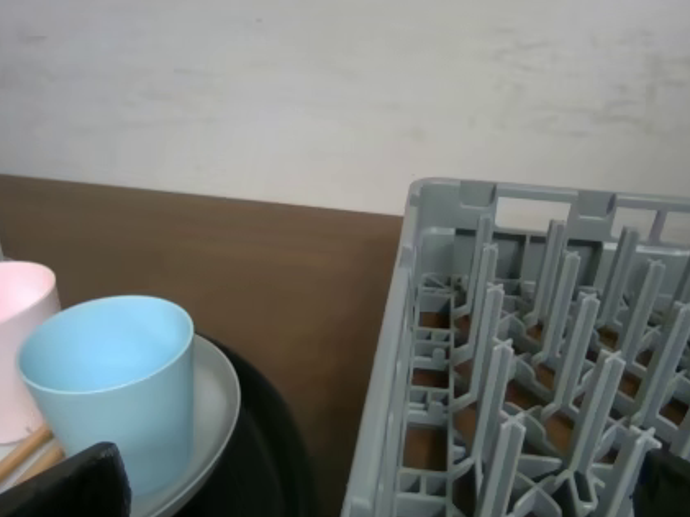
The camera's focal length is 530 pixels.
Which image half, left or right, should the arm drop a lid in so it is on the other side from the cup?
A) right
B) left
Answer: A
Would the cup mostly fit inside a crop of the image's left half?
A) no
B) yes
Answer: B
